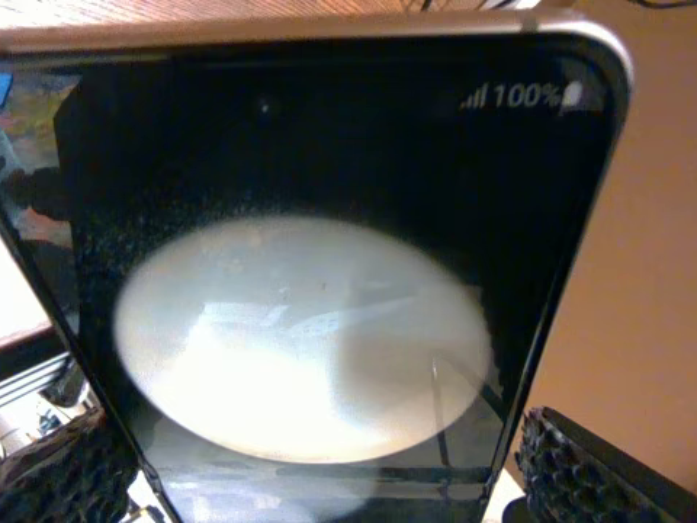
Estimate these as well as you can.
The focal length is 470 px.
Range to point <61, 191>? Looks like 6 centimetres.
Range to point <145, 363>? Looks like 8 centimetres.
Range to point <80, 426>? Looks like 8 centimetres.
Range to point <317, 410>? Looks like 8 centimetres.
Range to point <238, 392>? Looks like 8 centimetres.
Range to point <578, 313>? Looks like 82 centimetres.
